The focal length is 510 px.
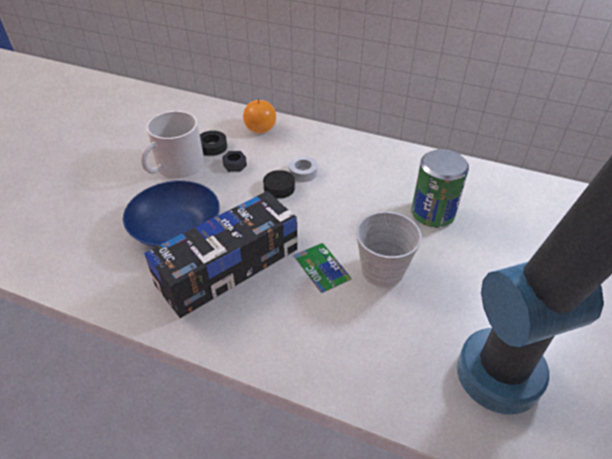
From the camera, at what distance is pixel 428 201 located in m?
0.80

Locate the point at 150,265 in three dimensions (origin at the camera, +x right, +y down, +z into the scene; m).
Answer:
(-0.214, 0.049, 0.704)

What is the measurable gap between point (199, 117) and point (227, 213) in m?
0.39

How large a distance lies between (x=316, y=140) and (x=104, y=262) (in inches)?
18.08

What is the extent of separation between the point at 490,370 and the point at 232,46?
0.99 meters

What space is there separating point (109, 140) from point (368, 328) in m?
0.65

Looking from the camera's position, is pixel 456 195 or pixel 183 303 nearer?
pixel 183 303

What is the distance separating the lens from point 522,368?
22.64 inches

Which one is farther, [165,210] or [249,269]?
[165,210]

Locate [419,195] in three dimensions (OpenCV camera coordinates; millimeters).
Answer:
(180, -54, 811)

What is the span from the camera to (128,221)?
805 millimetres

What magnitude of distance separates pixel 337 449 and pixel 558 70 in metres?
1.06

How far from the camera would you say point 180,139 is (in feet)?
2.86

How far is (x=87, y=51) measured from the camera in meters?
1.46

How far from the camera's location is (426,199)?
2.627 ft

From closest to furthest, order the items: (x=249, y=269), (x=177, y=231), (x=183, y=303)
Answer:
1. (x=183, y=303)
2. (x=249, y=269)
3. (x=177, y=231)

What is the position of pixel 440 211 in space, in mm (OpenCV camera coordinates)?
(213, -28, 805)

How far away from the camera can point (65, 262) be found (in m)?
0.78

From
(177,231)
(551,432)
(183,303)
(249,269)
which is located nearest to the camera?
(551,432)

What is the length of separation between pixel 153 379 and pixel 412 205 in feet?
3.38

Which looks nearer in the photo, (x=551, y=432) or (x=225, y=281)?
(x=551, y=432)

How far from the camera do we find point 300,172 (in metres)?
0.91

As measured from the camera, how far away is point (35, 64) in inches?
48.26
